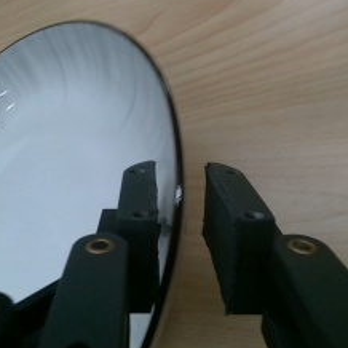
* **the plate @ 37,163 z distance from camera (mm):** 179
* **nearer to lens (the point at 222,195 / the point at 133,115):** point at 222,195
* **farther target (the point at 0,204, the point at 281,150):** point at 0,204
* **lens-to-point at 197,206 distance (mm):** 162
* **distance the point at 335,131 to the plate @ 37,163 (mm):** 144
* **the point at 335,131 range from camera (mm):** 152
